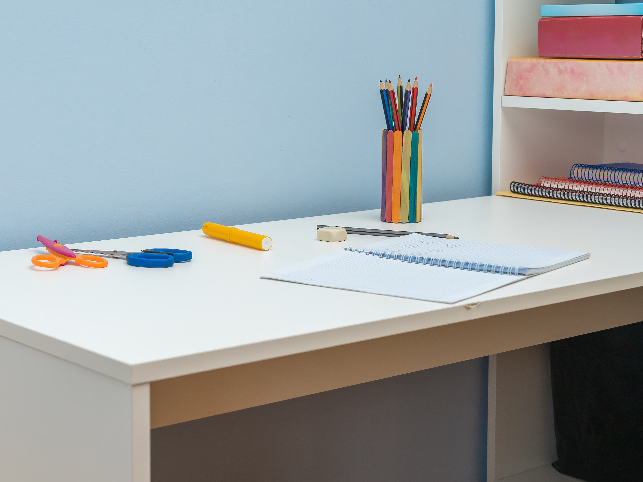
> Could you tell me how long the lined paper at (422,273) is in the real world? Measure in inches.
12.7 in
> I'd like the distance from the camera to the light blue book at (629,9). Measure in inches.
69.7 in
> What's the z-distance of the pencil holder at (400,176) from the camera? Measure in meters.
1.666 m
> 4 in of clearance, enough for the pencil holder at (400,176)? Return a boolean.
True
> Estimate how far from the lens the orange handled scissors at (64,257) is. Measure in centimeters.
142.8 cm
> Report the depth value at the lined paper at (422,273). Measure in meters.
1.364 m
